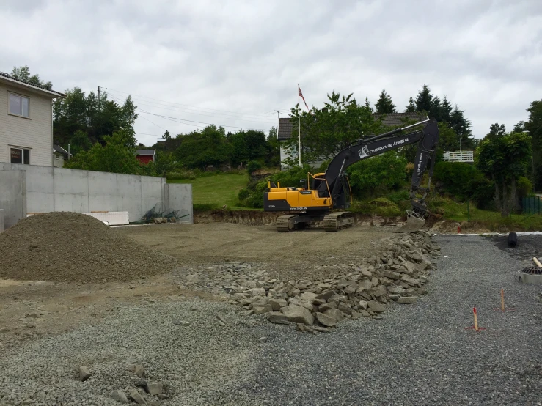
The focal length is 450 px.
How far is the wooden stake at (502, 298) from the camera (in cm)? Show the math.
Edge pixels: (502, 288), (502, 311)
Actual size: about 36.0 cm
Size in the image = 311 - 288 = 23 px
Distance from the camera = focal length * actual size / size in the image = 450 * 36.0 / 23 = 704.3 cm
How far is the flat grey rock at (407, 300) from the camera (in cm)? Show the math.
Edge pixels: (397, 300), (417, 300)
Actual size: about 34.1 cm
Size in the image = 417 - 397 = 20 px
Distance from the camera = focal length * actual size / size in the image = 450 * 34.1 / 20 = 767.2 cm
